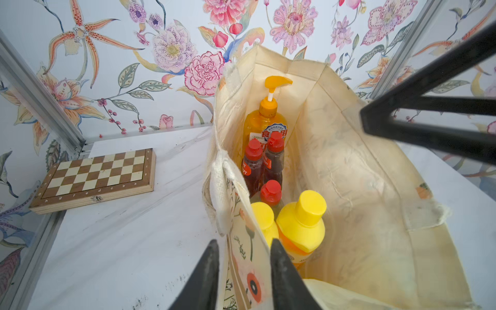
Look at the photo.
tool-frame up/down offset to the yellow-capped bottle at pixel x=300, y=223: Down: 5 cm.
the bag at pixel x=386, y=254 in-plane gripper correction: Right: 14 cm and down: 8 cm.
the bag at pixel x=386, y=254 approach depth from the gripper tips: 5 cm.
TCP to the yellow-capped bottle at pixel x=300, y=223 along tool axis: 6 cm.
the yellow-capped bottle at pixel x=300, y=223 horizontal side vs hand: Right.
